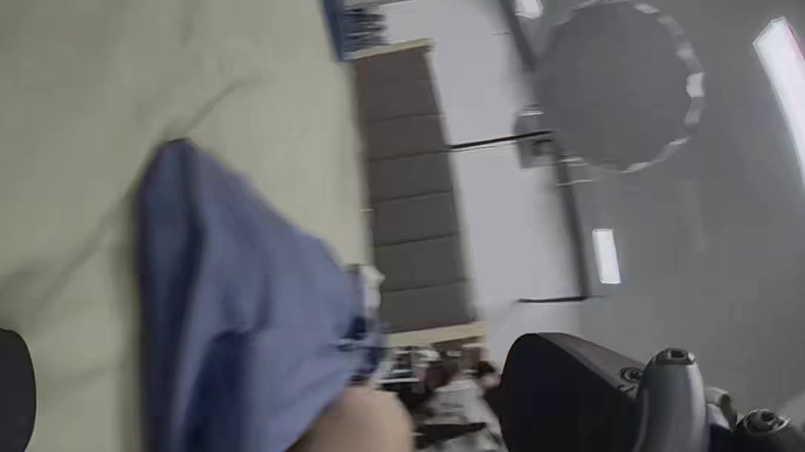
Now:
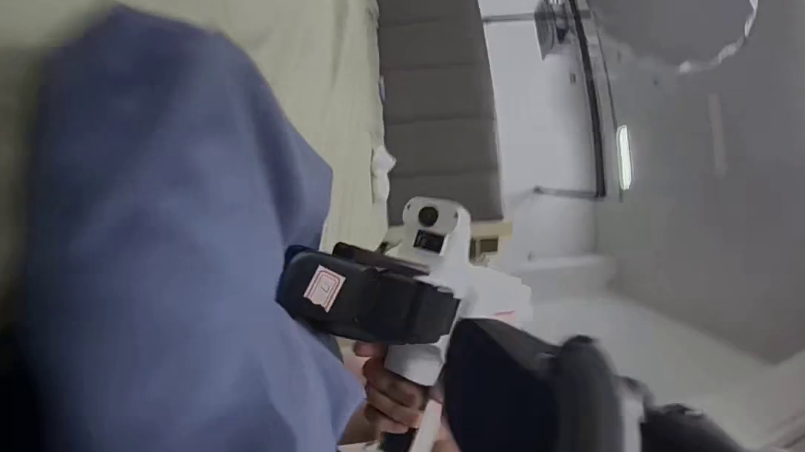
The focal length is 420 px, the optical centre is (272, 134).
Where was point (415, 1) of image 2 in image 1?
[395, 141]
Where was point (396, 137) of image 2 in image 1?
[383, 257]
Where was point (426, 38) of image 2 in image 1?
[405, 171]
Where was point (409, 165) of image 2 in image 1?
[393, 281]
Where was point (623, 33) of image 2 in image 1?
[577, 148]
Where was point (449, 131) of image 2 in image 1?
[426, 249]
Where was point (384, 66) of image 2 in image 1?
[369, 197]
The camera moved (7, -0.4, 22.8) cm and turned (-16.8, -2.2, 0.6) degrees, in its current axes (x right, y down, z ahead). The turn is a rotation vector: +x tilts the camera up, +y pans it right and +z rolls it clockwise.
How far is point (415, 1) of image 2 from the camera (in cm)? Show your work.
Match in image 1: (395, 141)
Lens distortion: too large to triangulate
Estimated depth: about 125.8 cm
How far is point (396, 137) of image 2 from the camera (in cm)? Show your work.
Match in image 1: (383, 257)
Lens distortion: small
Corrected for the turn = (383, 257) rotated by (16.8, 2.2, -0.6) degrees = (396, 130)
Parallax in y = 130 - 137 = -7 px, too small to triangulate
Estimated depth: about 122.8 cm
